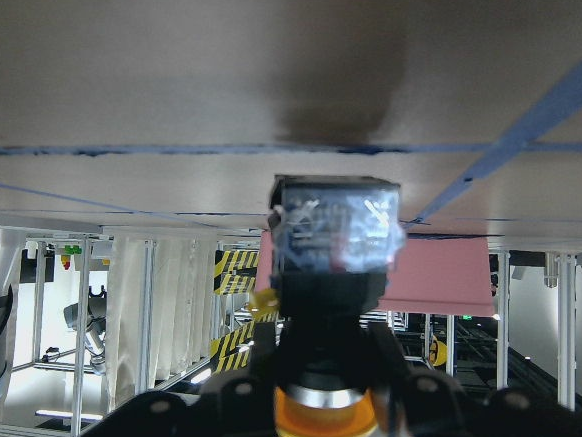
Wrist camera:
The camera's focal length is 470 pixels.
Prompt: what's the real distance the spot at (346, 425) to the spot at (45, 27)
[centimetres]
Response: 13.1

Prompt: What's the 3D distance the spot at (376, 86) to the spot at (568, 415)? [centimetres]
Response: 7.8

Prompt: For this image, is the camera closer to the spot at (346, 425) or not, when compared with the spot at (376, 86)? Yes or no?
Response: No.

Prompt: How far is the spot at (288, 180) from the spot at (387, 420)? [centimetres]
Response: 6.8

